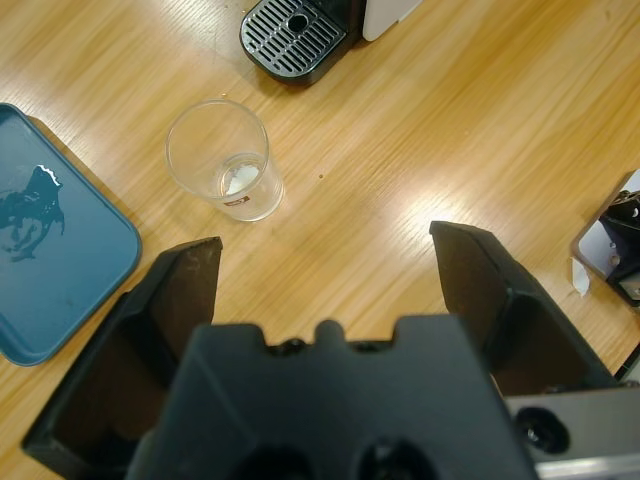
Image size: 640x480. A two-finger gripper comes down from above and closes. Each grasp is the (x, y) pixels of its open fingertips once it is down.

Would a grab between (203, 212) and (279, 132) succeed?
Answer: Yes

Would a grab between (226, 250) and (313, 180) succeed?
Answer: No

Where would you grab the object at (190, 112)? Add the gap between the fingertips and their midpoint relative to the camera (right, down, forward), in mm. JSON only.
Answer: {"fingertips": [[182, 197], [272, 124]], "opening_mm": 90, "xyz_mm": [-77, -76, 230]}

